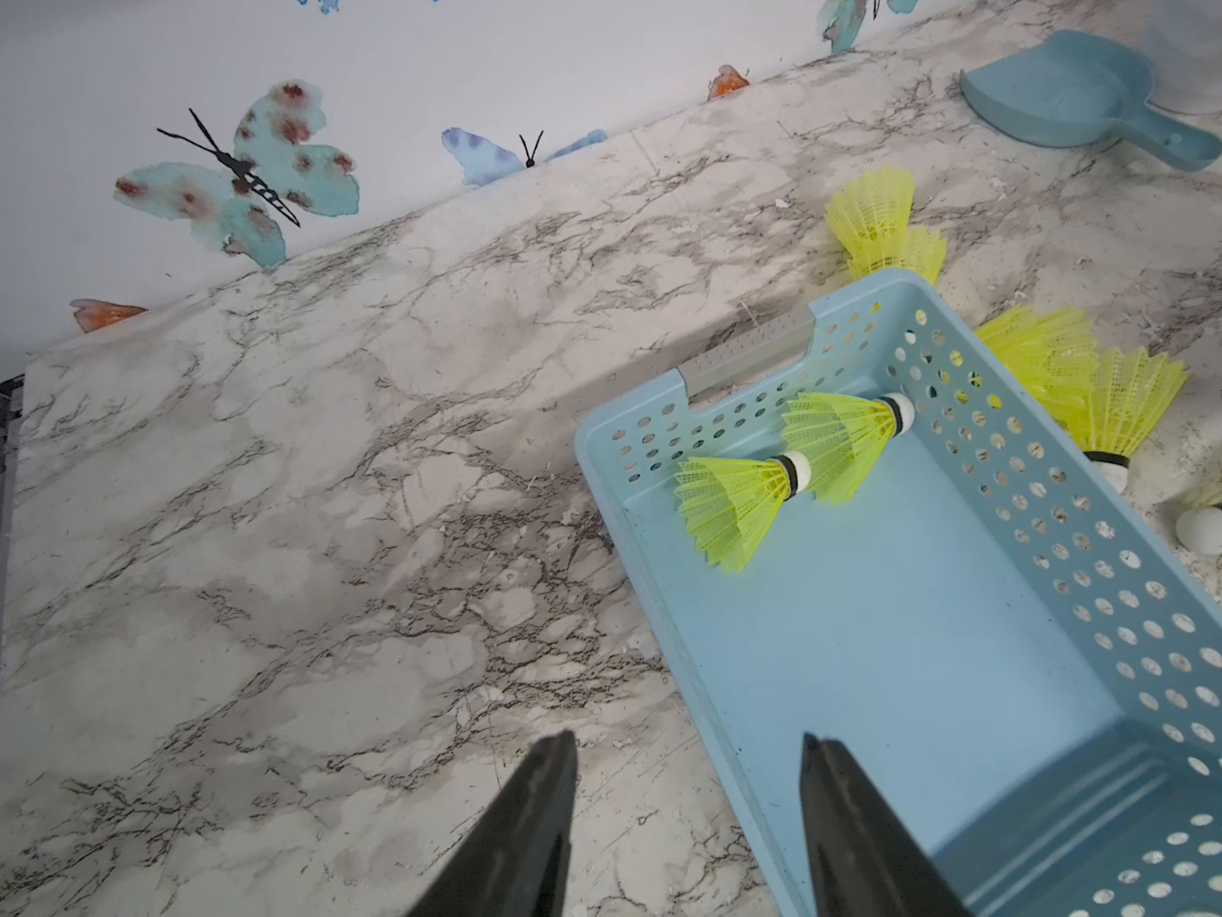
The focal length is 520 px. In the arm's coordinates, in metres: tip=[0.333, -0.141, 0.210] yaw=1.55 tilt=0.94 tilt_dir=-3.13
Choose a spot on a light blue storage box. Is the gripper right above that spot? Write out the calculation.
Light blue storage box: pixel (968, 622)
Spot straight below the gripper: (696, 750)
Gap right in the image ≈ 0.154 m
Gap up in the image ≈ 0.060 m
Image right, in the arm's axes = (cos(yaw), sin(yaw)) = (cos(1.55), sin(1.55)) = (0.021, 1.000)
Image up, in the arm's axes = (-sin(yaw), cos(yaw)) = (-1.000, 0.021)
Move = gap right * image right + gap up * image up = 0.154 * (0.021, 1.000) + 0.060 * (-1.000, 0.021) = (-0.057, 0.155) m
Target = tip + move = (0.333, -0.141) + (-0.057, 0.155) = (0.276, 0.014) m
Distance to move = sqrt((-0.057)^2 + 0.155^2) = 0.165 m
Lined up (within 0.02 m)? 0.165 >= 0.02, so no
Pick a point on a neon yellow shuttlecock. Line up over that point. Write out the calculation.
Neon yellow shuttlecock: pixel (836, 428)
Spot straight below the gripper: (696, 750)
Gap right in the image ≈ 0.082 m
Gap up in the image ≈ 0.153 m
Image right, in the arm's axes = (cos(yaw), sin(yaw)) = (cos(1.55), sin(1.55)) = (0.021, 1.000)
Image up, in the arm's axes = (-sin(yaw), cos(yaw)) = (-1.000, 0.021)
Move = gap right * image right + gap up * image up = 0.082 * (0.021, 1.000) + 0.153 * (-1.000, 0.021) = (-0.151, 0.085) m
Target = tip + move = (0.333, -0.141) + (-0.151, 0.085) = (0.182, -0.056) m
Distance to move = sqrt((-0.151)^2 + 0.085^2) = 0.173 m
Already lined up (within 0.02 m)? 0.173 >= 0.02, so no
